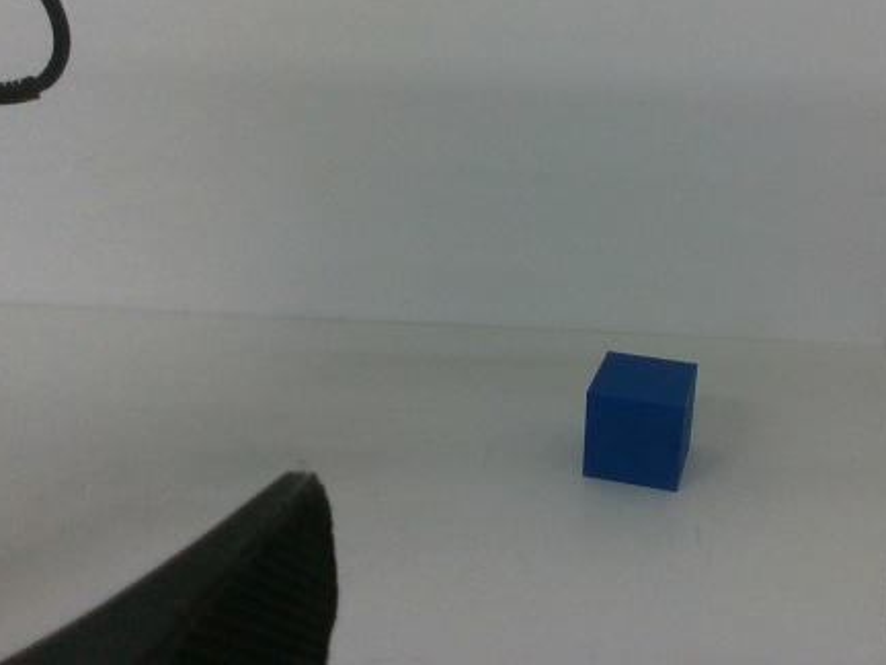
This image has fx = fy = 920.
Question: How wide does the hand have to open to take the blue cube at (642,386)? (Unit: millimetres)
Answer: 52 millimetres

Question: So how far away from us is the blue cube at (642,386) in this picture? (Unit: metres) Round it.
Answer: 0.47 metres

